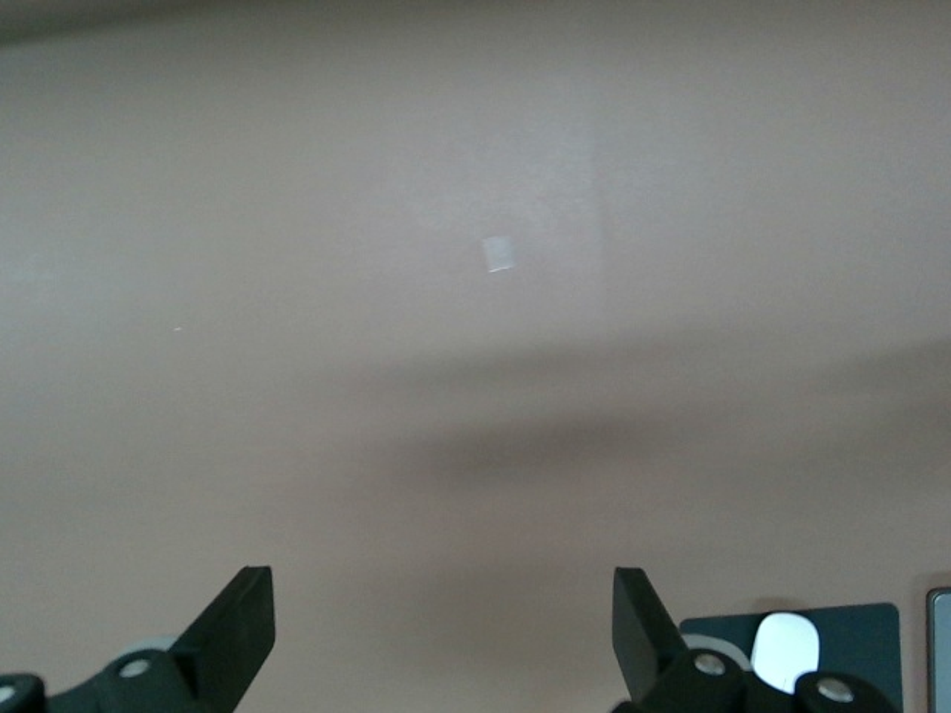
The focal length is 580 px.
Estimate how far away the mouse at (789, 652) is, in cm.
55.4
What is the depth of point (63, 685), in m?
0.65
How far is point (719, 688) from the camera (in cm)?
9.7
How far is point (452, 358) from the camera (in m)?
0.54
